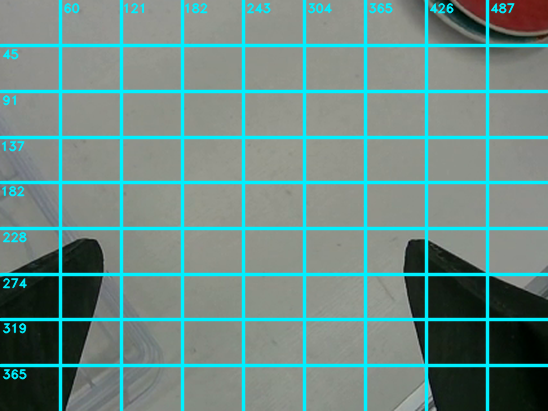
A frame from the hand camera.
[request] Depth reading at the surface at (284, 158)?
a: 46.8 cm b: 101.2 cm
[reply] a
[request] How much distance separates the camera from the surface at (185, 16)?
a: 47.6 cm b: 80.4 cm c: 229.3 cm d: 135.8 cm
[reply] a
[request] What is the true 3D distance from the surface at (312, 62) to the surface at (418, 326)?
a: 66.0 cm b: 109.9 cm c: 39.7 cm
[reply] c
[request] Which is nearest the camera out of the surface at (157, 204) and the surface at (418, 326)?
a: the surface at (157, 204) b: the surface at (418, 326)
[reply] b
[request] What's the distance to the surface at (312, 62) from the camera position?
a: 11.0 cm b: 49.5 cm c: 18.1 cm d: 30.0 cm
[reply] b
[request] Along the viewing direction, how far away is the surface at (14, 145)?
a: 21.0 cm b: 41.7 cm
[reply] b
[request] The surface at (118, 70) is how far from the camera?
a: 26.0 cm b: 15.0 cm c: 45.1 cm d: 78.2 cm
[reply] c
